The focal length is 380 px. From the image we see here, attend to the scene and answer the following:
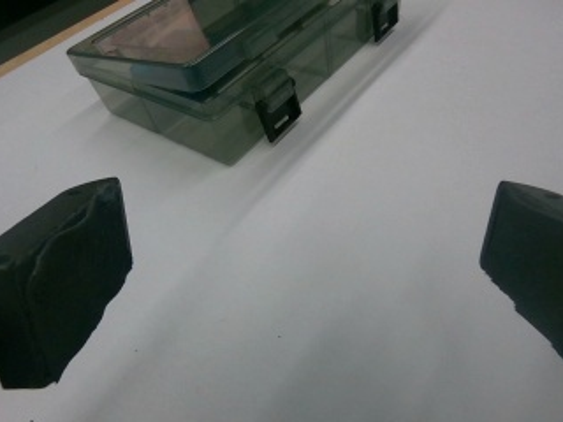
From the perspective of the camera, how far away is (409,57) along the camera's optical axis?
9.70 inches

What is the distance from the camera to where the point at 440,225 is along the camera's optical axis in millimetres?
157

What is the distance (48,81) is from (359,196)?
0.987 ft

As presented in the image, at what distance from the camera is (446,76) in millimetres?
225

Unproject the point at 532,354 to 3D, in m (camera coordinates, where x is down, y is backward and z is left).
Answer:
(0.045, -0.119, -0.078)

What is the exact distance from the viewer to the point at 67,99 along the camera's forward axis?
0.297m

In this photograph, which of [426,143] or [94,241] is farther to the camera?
[426,143]

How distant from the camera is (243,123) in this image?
0.197 metres

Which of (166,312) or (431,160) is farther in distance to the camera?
(431,160)

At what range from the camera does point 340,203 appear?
0.574ft

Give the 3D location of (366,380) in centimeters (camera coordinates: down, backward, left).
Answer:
(5.4, -12.2, -2.7)

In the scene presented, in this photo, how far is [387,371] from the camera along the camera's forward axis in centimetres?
12.3

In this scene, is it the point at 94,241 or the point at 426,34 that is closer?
the point at 94,241

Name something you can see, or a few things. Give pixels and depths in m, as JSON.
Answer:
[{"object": "box", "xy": [213, 67], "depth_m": 0.171}]

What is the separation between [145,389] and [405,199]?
128 mm

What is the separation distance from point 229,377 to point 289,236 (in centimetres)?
6.3

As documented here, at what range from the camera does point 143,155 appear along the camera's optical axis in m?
0.228

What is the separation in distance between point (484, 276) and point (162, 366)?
0.398ft
